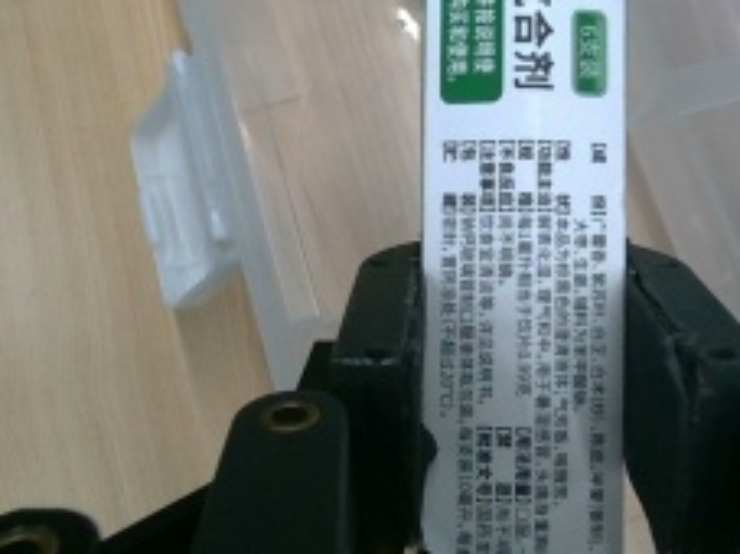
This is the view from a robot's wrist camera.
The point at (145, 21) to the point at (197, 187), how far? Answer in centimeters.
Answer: 16.2
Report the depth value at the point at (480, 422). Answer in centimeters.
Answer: 9.5
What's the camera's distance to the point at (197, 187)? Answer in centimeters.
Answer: 21.1
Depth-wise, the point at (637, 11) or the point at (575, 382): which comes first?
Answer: point at (575, 382)
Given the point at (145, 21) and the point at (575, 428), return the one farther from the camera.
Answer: point at (145, 21)
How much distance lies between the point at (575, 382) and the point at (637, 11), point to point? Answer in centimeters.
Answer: 28.1
